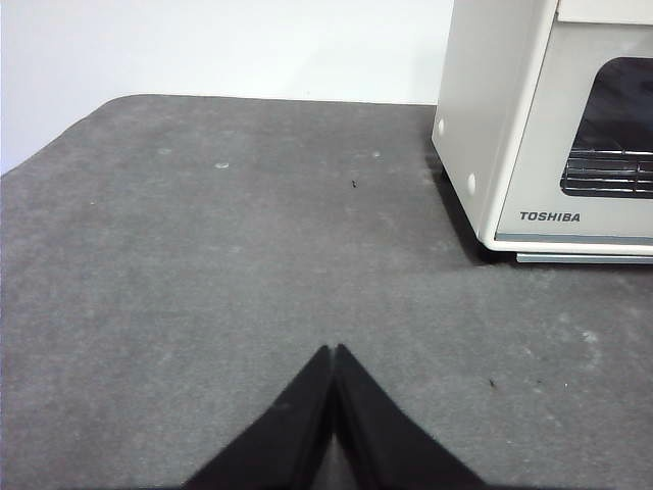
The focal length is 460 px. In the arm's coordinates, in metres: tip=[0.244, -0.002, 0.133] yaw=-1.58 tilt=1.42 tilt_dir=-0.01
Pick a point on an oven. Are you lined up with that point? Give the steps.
Oven: at (530, 133)
Spot straight below the gripper: below the image
Offset right in the image ~ 0.118 m
Offset up in the image ~ 0.191 m
Image right, in the arm's axes = (cos(yaw), sin(yaw)) = (cos(-1.58), sin(-1.58)) = (-0.009, -1.000)
Image up, in the arm's axes = (-sin(yaw), cos(yaw)) = (1.000, -0.009)
Move = offset right * image right + offset up * image up = 0.118 * (-0.009, -1.000) + 0.191 * (1.000, -0.009) = (0.190, -0.120) m
Target = tip + move = (0.244, -0.002) + (0.190, -0.120) = (0.434, -0.122) m
Distance to move = sqrt(0.190**2 + (-0.120)**2) = 0.225 m
Lined up (within 0.02 m)? 0.225 >= 0.02, so no
